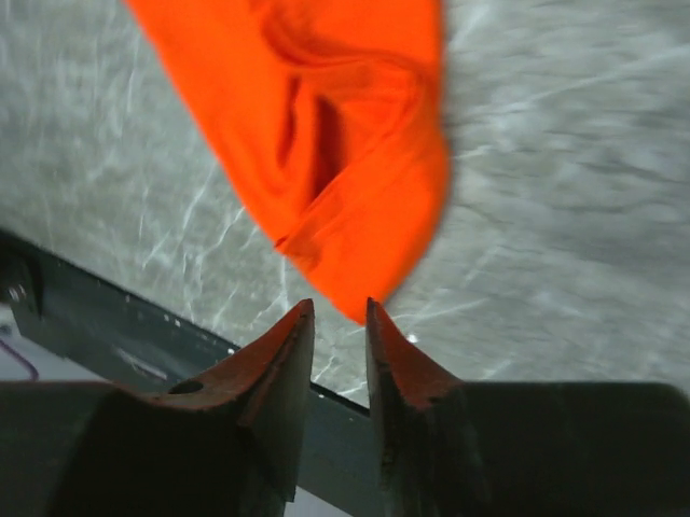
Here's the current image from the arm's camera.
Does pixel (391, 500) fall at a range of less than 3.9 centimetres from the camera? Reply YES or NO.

NO.

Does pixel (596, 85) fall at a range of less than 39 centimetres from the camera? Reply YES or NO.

YES.

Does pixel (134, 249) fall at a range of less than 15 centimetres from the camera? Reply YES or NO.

NO.

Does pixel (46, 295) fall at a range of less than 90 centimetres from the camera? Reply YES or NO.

YES.

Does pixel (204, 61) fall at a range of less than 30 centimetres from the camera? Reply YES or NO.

YES.

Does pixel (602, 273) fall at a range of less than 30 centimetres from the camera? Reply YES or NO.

YES.

